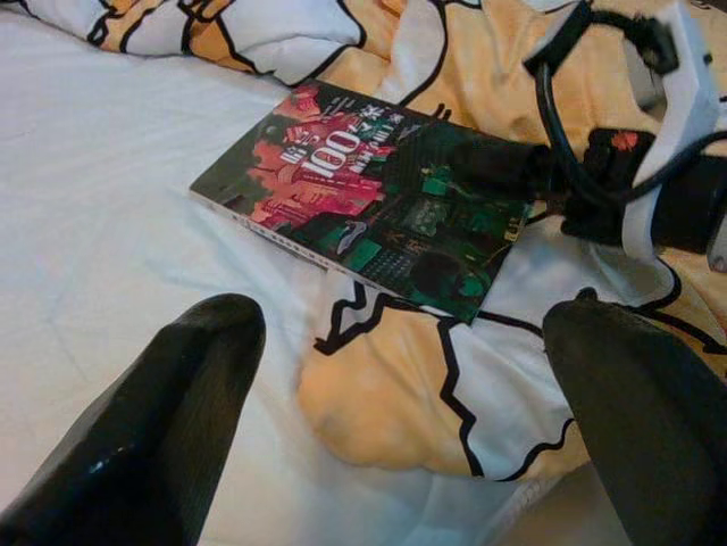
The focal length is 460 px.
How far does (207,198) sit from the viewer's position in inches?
11.51

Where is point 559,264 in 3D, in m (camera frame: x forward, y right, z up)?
(0.285, 0.118, 0.006)

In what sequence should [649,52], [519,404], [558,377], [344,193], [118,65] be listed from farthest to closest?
[118,65], [344,193], [519,404], [649,52], [558,377]

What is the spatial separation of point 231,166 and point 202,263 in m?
0.08

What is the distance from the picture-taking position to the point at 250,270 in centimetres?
27.0

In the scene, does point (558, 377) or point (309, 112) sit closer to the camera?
point (558, 377)

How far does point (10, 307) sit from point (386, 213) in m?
0.21

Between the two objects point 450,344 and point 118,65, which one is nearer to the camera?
point 450,344

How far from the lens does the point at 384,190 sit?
0.30 m

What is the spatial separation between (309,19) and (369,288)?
0.25 metres

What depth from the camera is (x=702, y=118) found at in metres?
0.20

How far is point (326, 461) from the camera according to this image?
0.22 metres

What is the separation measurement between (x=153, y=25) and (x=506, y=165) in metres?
0.33

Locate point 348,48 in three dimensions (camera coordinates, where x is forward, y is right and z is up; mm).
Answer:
(371, -17, 183)

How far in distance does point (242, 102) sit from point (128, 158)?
101mm

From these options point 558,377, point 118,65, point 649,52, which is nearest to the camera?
point 558,377

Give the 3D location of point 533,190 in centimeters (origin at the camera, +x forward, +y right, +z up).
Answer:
(25.9, 9.2, 4.7)

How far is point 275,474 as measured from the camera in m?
0.22

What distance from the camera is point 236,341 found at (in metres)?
0.09

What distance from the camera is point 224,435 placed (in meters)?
0.08

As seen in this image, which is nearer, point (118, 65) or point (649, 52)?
point (649, 52)

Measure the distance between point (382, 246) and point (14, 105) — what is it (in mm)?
300

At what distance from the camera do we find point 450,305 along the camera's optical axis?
25.3cm
